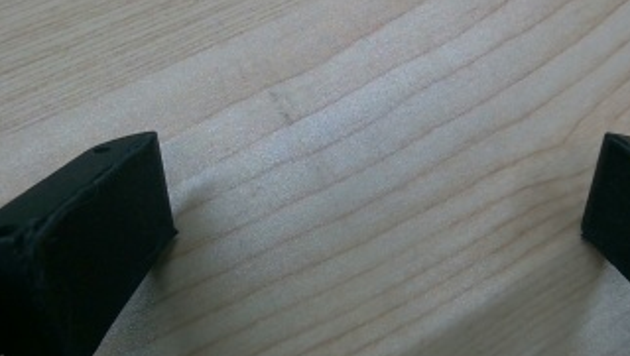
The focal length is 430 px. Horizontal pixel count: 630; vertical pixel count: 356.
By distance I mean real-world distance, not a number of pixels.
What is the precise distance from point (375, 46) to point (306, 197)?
4.9 cm

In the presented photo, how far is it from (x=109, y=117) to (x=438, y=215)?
90 mm

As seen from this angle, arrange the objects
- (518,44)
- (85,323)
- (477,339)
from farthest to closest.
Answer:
(518,44) → (477,339) → (85,323)

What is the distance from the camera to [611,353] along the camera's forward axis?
0.10 m

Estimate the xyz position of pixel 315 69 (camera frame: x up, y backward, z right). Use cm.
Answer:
(3.1, -12.0, 0.0)

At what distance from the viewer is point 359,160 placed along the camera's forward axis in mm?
112

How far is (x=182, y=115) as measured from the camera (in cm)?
11.8

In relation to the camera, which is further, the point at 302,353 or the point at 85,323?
the point at 302,353

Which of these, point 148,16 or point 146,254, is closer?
point 146,254

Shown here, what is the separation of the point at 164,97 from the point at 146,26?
0.96 inches

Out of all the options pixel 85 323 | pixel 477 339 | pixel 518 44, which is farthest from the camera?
pixel 518 44

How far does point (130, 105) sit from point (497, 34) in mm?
106

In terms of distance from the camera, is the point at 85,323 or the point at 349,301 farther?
the point at 349,301

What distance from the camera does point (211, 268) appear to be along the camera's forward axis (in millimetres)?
106

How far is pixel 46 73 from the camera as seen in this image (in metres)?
0.12

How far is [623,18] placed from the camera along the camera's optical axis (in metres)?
0.12

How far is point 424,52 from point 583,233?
2.56 inches

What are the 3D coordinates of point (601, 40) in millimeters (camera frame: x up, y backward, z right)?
(42, -121, 87)

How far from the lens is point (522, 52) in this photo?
120 millimetres

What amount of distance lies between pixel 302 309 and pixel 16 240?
6.1 centimetres

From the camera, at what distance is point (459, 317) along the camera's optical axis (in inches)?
3.90

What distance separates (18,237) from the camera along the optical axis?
55 millimetres

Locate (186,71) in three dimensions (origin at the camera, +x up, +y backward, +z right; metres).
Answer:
(0.030, -0.122, -0.036)
